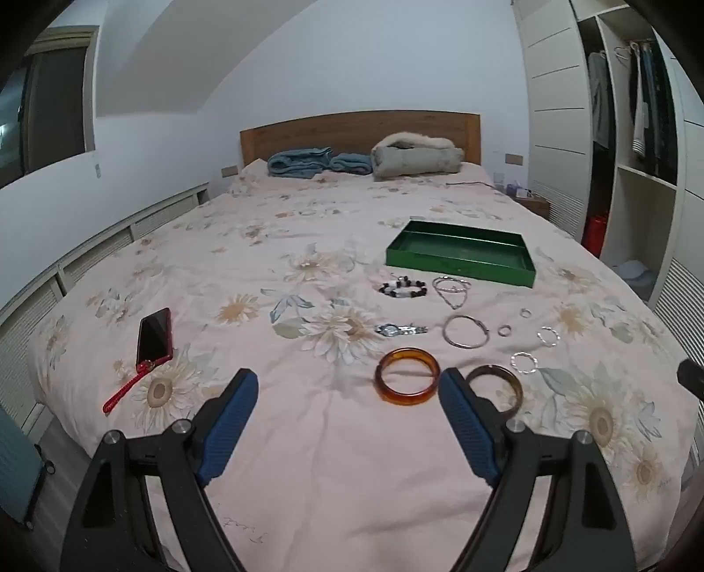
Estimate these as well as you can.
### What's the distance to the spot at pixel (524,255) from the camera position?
Maybe 51.0 centimetres.

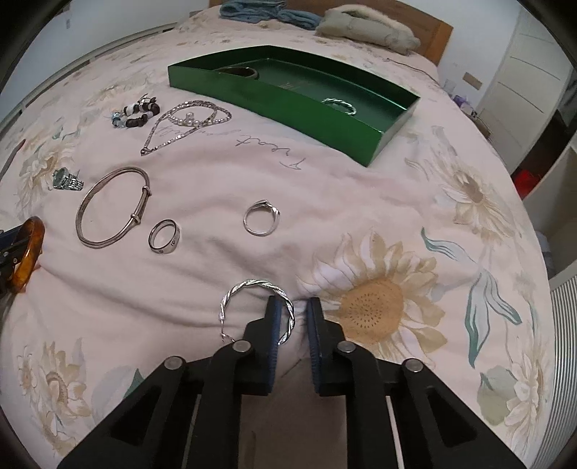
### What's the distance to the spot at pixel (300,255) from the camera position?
Maybe 11.1 centimetres.

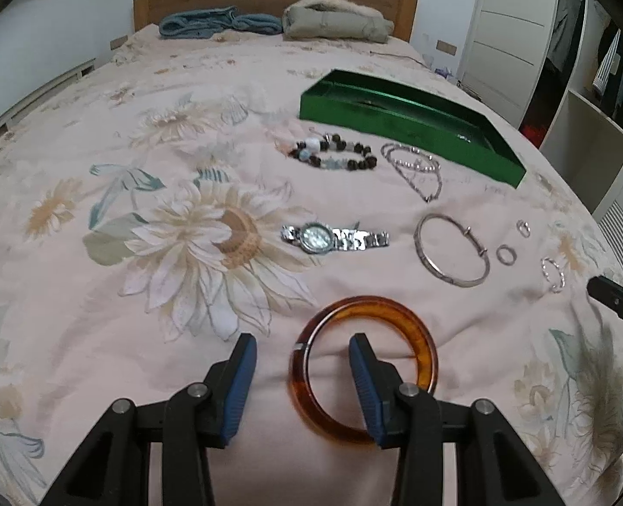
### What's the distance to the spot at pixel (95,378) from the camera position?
Maybe 9.2 centimetres.

